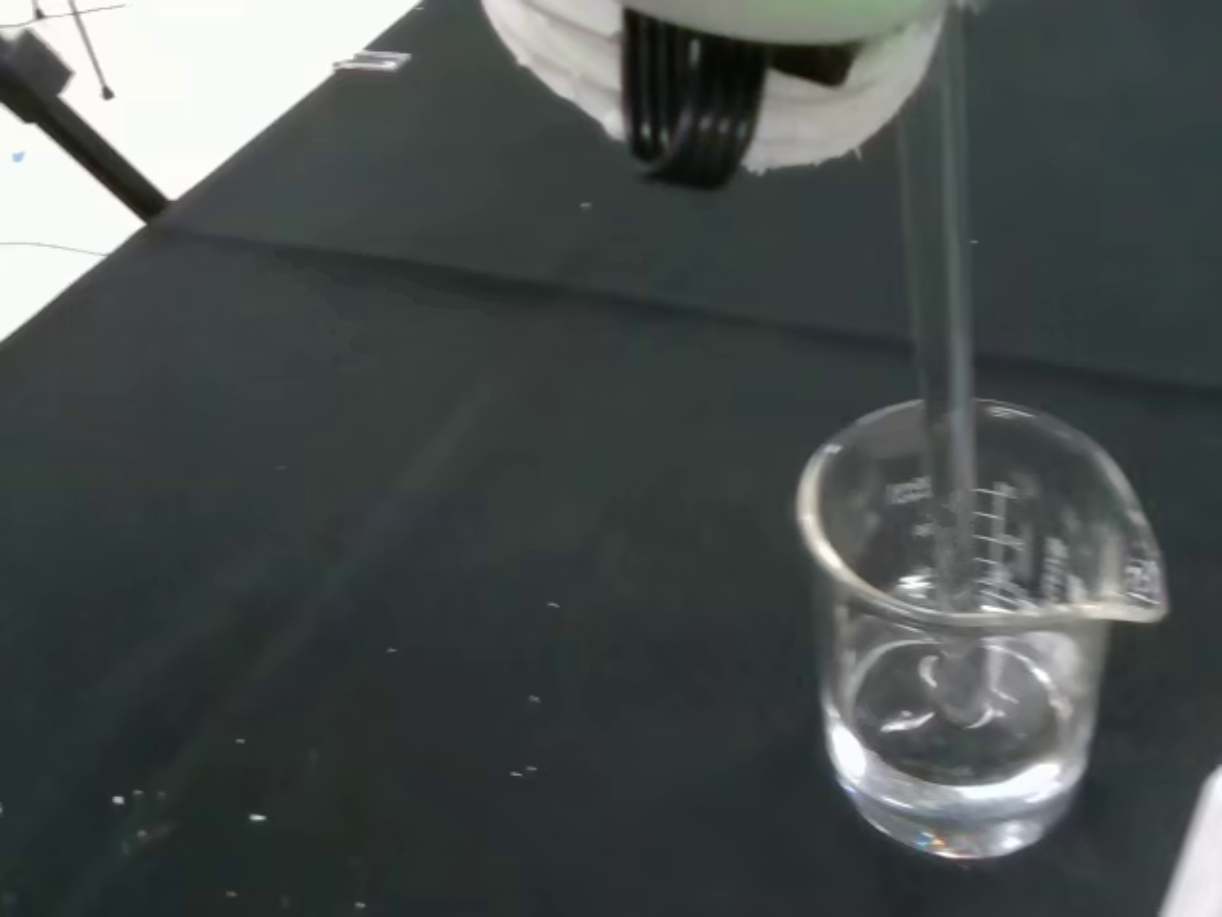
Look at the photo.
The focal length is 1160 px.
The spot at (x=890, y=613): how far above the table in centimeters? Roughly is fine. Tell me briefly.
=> Its height is 10 centimetres.
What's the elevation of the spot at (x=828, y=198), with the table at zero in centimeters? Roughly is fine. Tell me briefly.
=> It's 0 centimetres up.
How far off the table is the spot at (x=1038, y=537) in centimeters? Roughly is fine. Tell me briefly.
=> Its height is 6 centimetres.
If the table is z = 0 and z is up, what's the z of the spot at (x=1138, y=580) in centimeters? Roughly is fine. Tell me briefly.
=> It's 9 centimetres up.
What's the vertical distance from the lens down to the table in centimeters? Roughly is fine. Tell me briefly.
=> The camera is at 29 centimetres.
